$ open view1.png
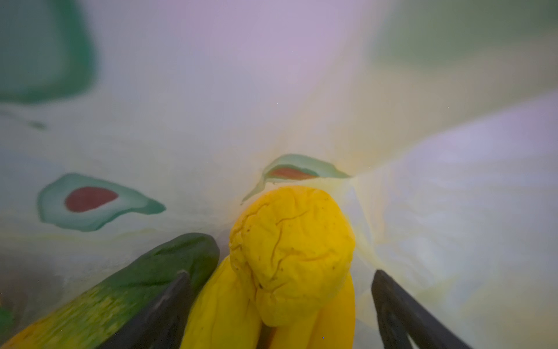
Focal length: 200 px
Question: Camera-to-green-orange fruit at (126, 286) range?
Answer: 4.3 inches

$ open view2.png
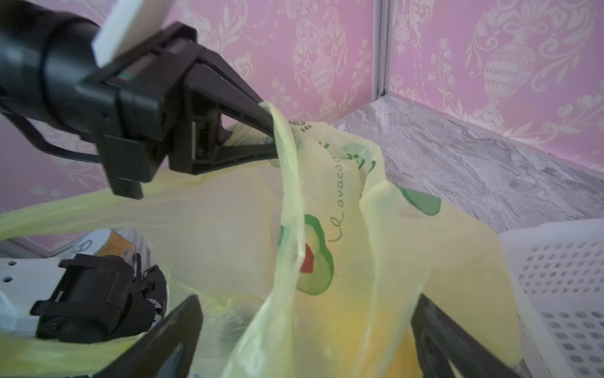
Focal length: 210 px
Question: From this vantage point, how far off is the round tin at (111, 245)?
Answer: 15.8 inches

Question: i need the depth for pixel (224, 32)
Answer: 17.7 inches

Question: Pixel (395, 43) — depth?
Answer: 24.4 inches

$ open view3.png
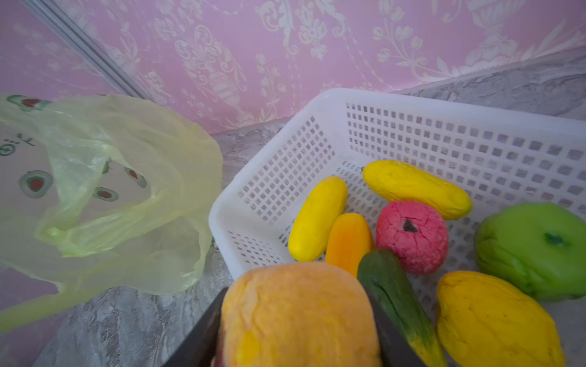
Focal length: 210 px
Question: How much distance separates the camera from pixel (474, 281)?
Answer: 6.2 inches

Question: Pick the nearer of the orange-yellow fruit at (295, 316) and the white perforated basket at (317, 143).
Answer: The orange-yellow fruit

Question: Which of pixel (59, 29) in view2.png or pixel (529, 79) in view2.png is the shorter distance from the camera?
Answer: Pixel (59, 29) in view2.png

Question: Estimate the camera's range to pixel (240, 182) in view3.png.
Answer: 12.1 inches

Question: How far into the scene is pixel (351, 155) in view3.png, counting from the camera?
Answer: 14.3 inches

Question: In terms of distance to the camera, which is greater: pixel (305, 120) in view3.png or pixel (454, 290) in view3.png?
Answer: Pixel (305, 120) in view3.png

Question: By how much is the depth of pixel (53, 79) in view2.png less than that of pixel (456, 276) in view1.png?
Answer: 4.6 inches

